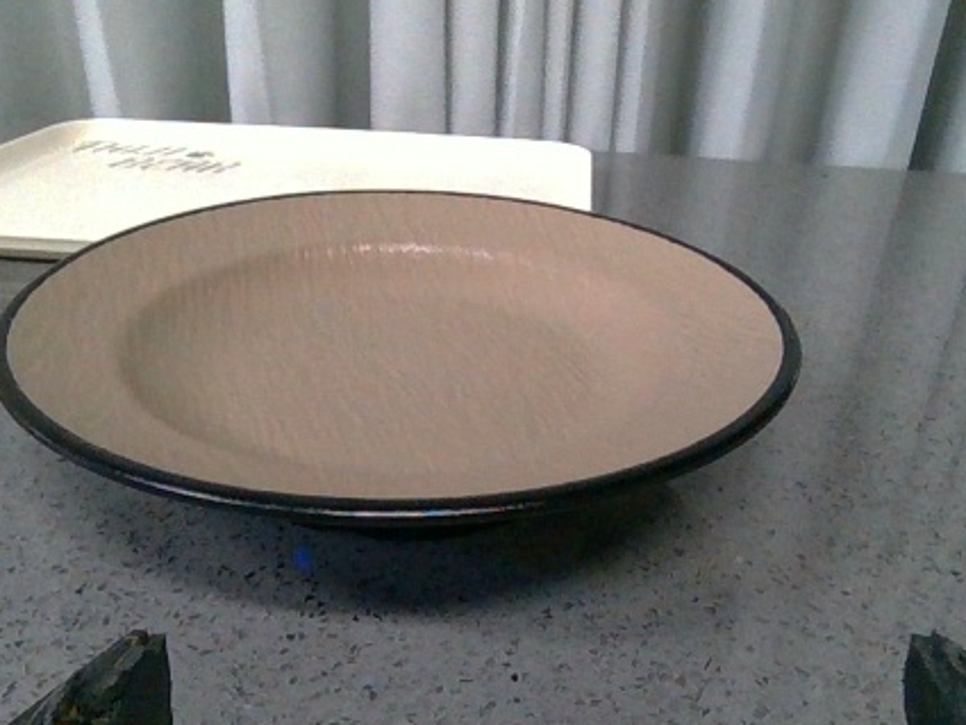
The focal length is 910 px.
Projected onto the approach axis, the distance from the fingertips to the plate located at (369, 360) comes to 197mm.
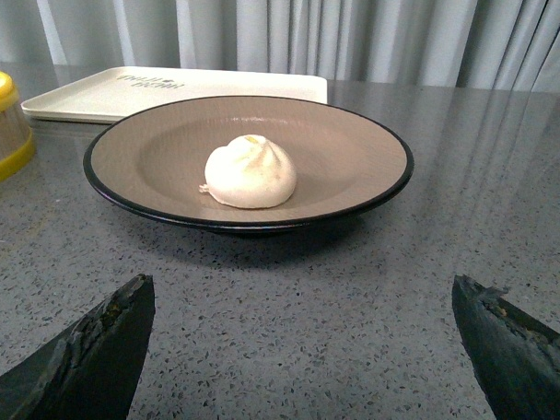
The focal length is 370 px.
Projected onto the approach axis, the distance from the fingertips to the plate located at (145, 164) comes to 160mm.
